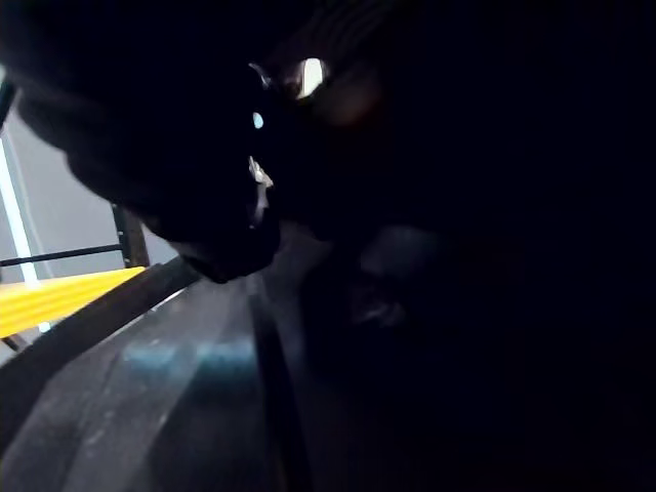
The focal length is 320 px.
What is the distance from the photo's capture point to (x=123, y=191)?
0.074 m

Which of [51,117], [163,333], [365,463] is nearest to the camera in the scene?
[51,117]

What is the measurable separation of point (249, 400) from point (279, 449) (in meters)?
0.016

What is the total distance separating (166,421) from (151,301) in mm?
84

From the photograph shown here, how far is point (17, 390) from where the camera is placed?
0.402ft

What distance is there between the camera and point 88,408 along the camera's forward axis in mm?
87

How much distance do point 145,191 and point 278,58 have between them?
2.05 inches

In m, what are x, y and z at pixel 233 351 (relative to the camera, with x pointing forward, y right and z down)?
(0.103, -0.025, 0.029)

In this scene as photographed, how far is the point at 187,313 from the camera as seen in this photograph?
0.107m

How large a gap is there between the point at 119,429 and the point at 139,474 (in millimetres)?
14

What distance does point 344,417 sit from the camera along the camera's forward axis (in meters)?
0.089

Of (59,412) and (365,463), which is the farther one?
(59,412)

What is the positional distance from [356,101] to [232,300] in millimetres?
73

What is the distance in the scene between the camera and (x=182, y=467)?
7.9 cm

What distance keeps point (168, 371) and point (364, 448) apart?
6.1cm

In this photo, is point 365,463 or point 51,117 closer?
point 51,117

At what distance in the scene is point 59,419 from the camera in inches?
4.70

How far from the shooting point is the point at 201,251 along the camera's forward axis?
0.077 meters

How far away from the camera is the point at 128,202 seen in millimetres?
80

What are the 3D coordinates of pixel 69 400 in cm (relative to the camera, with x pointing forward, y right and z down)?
(12.6, -9.5, 5.4)

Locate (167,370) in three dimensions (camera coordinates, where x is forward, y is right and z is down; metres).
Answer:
(0.099, -0.044, 0.033)

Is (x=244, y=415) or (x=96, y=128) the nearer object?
(x=96, y=128)

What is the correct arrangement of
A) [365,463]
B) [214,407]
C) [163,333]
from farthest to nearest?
1. [163,333]
2. [214,407]
3. [365,463]
